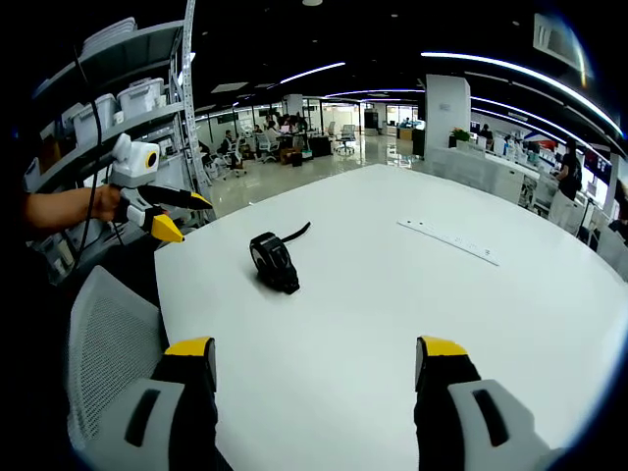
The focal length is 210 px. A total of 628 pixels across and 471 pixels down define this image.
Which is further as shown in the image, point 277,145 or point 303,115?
point 303,115

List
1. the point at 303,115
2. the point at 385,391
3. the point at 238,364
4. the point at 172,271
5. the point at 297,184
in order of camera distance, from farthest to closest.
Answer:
the point at 303,115 → the point at 297,184 → the point at 172,271 → the point at 238,364 → the point at 385,391

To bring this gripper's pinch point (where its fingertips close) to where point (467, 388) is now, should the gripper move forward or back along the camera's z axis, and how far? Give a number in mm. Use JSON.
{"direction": "back", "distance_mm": 74}

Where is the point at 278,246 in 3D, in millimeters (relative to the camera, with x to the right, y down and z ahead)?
(-64, 6, 334)

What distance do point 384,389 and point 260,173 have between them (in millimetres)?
4595

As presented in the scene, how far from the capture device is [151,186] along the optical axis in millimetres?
250

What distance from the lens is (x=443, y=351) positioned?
0.273ft

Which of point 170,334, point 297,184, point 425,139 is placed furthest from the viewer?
point 425,139

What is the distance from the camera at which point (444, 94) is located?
3390mm

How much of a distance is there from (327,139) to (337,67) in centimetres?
210.1

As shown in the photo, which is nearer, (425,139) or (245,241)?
(245,241)

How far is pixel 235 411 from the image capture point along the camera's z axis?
17.4 centimetres

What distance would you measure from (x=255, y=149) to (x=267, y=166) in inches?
35.03

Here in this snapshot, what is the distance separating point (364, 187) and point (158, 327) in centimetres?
77.5

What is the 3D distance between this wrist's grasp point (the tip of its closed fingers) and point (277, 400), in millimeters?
151

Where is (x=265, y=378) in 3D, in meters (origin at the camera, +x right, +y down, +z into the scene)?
(-0.066, 0.172, 0.218)

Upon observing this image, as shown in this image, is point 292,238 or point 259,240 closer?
point 259,240

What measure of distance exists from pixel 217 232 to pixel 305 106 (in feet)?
20.784

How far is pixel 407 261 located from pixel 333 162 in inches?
177.62

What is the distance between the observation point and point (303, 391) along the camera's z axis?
0.203m

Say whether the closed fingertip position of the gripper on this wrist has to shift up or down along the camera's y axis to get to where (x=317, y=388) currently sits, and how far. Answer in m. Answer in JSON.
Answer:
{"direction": "down", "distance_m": 0.113}

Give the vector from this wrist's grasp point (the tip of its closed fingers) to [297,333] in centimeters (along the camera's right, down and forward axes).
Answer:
(-3.2, 6.8, 15.2)

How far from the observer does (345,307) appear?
0.311 metres

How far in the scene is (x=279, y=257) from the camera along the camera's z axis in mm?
331

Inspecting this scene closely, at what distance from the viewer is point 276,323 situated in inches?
11.56

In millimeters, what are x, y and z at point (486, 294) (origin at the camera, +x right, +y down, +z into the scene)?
(312, 96, 282)

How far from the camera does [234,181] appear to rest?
4.000 m
